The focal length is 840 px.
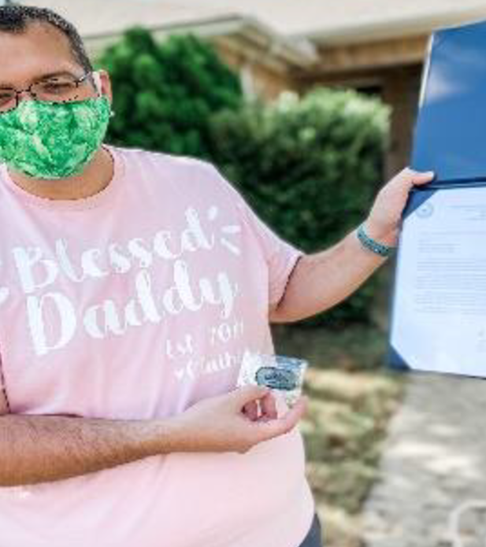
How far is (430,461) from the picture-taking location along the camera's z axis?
491 cm

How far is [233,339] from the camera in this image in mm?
1649

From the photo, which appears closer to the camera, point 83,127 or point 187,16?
point 83,127

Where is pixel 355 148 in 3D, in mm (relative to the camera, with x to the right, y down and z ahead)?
(1027, -1144, 7678)

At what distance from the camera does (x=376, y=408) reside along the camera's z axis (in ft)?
19.0

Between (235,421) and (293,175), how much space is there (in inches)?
248

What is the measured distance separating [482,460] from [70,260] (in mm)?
3935

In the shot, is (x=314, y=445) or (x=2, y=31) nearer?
(x=2, y=31)

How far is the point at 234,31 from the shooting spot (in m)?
9.88

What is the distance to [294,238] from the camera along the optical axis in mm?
7719

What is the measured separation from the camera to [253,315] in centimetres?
171

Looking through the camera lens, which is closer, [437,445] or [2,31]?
[2,31]

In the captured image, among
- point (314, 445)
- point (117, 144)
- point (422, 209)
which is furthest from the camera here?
point (117, 144)

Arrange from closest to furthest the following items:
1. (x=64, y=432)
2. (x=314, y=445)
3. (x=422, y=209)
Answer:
(x=64, y=432) → (x=422, y=209) → (x=314, y=445)

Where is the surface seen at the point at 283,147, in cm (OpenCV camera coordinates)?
(36, -111, 741)

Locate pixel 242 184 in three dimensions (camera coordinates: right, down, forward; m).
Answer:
(-0.01, -0.81, 7.65)

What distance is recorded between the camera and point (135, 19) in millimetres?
11365

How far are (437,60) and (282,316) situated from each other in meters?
0.68

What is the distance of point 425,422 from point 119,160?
430 cm

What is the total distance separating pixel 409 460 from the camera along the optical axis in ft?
16.2

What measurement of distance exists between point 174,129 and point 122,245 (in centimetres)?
577

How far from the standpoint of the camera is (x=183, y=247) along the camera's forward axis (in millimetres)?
1634

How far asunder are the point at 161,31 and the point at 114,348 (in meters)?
9.15
